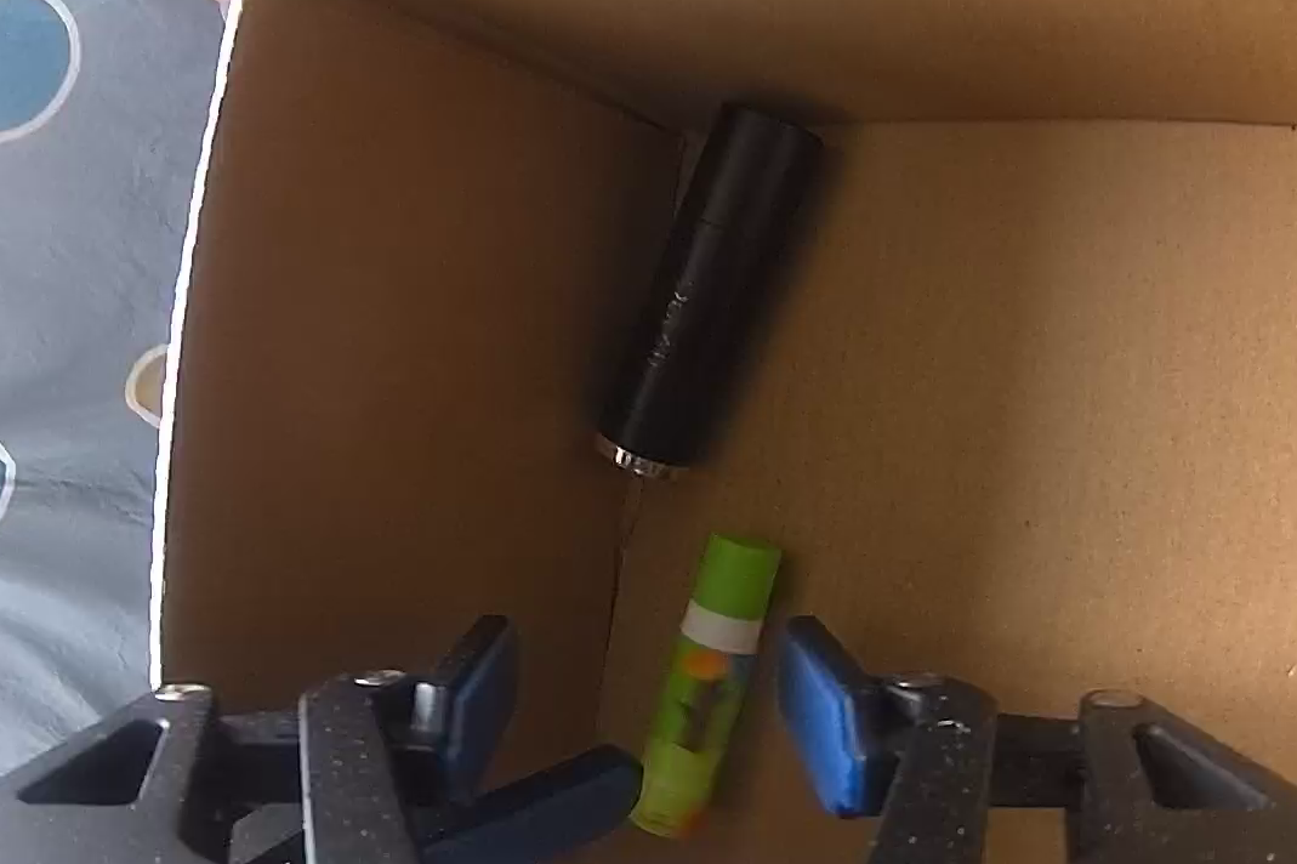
Question: If the camera wanted to lean toward the open cardboard box at (1179, 438), which way would it lean, right or left?
Answer: right

Question: After mirroring the image top-to-bottom, is the open cardboard box at (1179, 438) on the left or right side?
Answer: right

